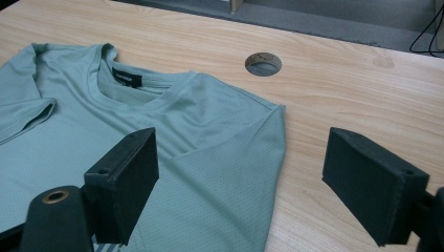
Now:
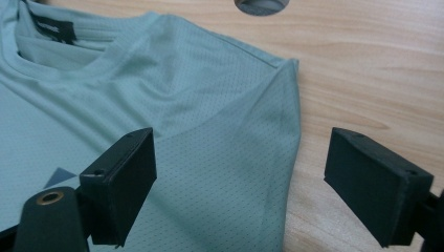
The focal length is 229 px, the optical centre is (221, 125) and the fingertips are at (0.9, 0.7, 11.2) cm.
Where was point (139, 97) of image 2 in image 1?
[183, 124]
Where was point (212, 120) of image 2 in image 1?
[230, 140]
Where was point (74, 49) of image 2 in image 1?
[140, 92]
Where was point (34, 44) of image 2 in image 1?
[114, 88]
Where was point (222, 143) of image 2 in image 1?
[236, 154]
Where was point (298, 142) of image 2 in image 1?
[284, 155]
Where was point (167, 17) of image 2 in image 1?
[201, 74]
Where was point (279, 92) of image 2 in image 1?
[272, 124]
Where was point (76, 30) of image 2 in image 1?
[143, 81]
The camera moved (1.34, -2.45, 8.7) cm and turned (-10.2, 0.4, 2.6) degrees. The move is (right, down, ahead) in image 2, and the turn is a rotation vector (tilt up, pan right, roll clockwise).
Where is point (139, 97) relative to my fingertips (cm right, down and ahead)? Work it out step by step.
Same point in image 1: (183, 124)
Lens distortion: small
With the camera's turn undone = (183, 124) rotated by (10.2, -0.4, -2.6) degrees = (180, 85)
Parallax in x = 180 − 139 = 41 px
Pixels from centre = 180 − 221 = -41 px
Depth = (focal length × move right − pixels from centre × move ahead) / parallax = (229 × 1.34 − (-41) × 8.7) / 41 = (306.86 − (-356.7)) / 41 = 663.56 / 41 = 16.2 cm
Right of the camera = (x − centre x) × depth / focal length = (139 − 221) × 16.2 / 229 = -5.8 cm
Down from the camera = (y − centre y) × depth / focal length = (97 − 125) × 16.2 / 229 = -2.0 cm
Offset = (right, down, depth) − fingertips = (-5.8, -2.0, 16.2) − (0.9, 0.7, 11.2) = (-6.7, -2.7, 5.0) cm
Is that point where the fingertips would close? no
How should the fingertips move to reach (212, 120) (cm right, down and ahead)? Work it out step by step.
Same point in image 1: (230, 140)
Lens distortion: small
With the camera's turn undone = (230, 140) rotated by (10.2, -0.4, -2.6) degrees = (228, 99)
Parallax in y = 99 − 120 = -21 px
Pixels from centre = 99 − 125 = -26 px
Depth = (focal length × move down − pixels from centre × move ahead) / parallax = (229 × (-2.45) − (-26) × 8.7) / (-21) = (-561.05 − (-226.2)) / (-21) = -334.85 / (-21) = 15.9 cm
Right of the camera = (x − centre x) × depth / focal length = (212 − 221) × 15.9 / 229 = -0.6 cm
Down from the camera = (y − centre y) × depth / focal length = (120 − 125) × 15.9 / 229 = -0.3 cm
Offset = (right, down, depth) − fingertips = (-0.6, -0.3, 15.9) − (0.9, 0.7, 11.2) = (-1.5, -1.0, 4.7) cm
Is that point where the fingertips would close? no
